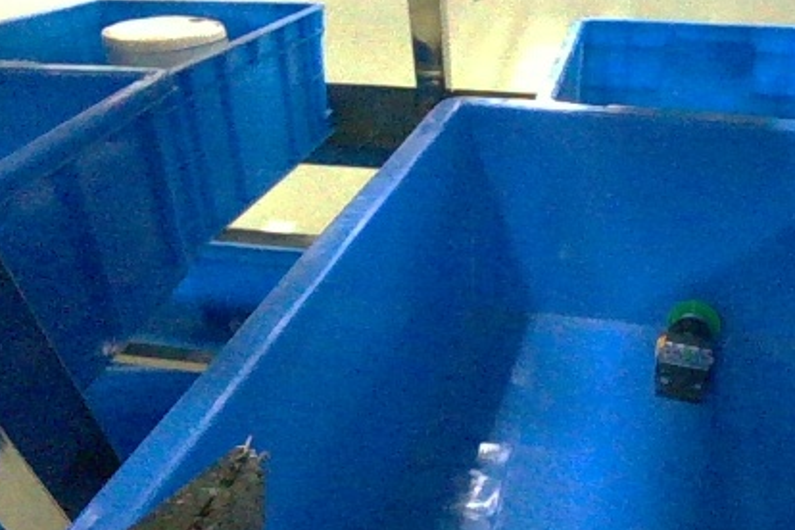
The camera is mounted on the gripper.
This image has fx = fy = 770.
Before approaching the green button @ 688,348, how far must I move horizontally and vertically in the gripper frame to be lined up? right: 4.3 inches / down: 8.8 inches
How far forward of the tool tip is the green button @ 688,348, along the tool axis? 14.7 inches
